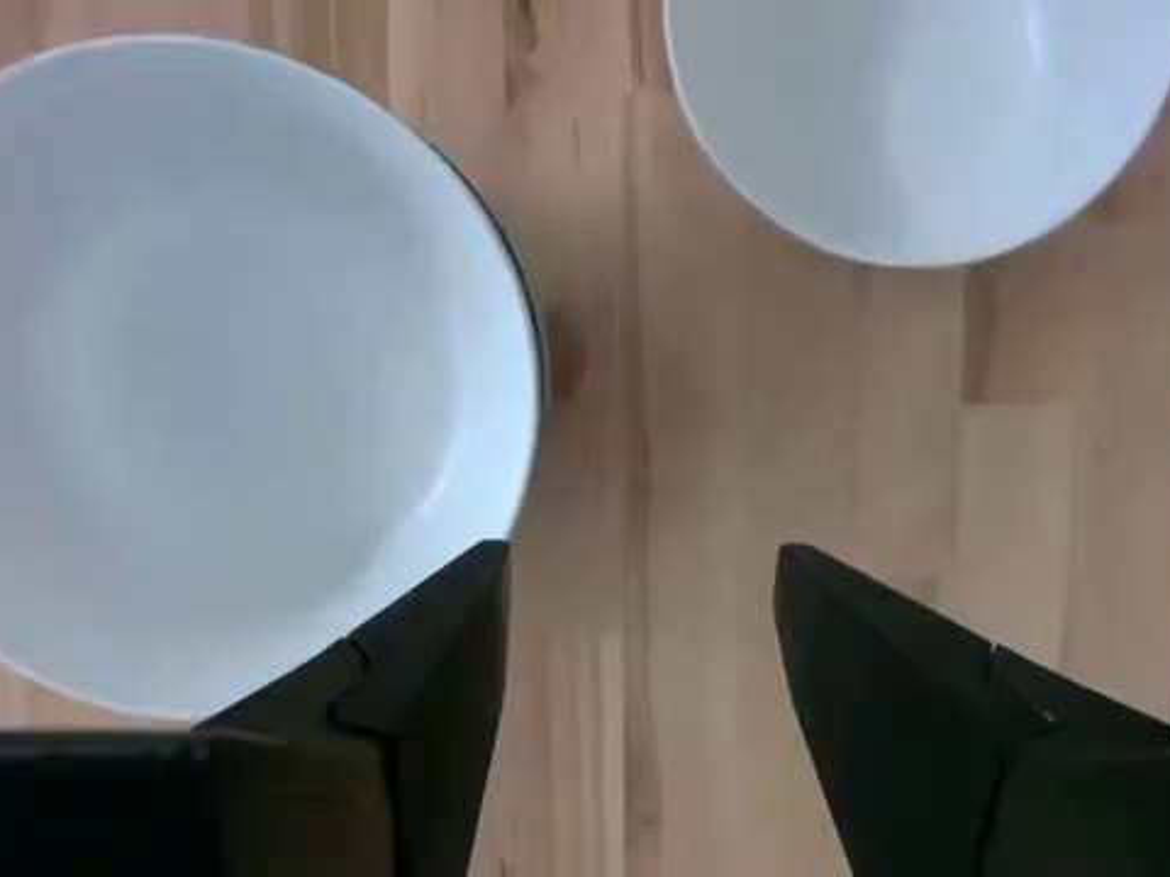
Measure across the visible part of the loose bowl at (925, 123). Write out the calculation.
True size ≈ 13.7 cm
Edges: (693, 133), (1149, 133)
Apparent size = 1149 - 693 = 456 px
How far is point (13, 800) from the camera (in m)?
0.035
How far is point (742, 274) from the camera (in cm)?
29.6
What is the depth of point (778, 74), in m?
0.288
